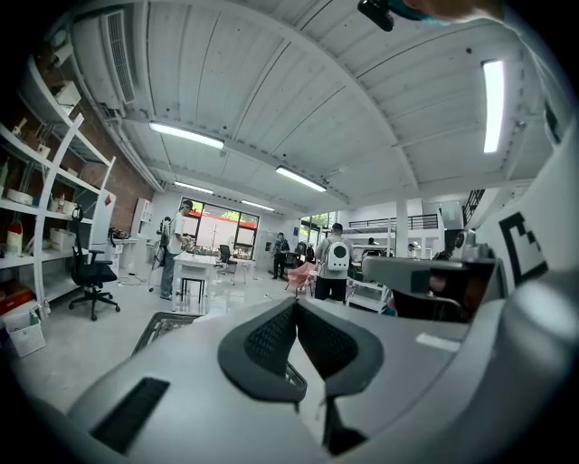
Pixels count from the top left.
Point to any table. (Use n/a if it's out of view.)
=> (194,260)
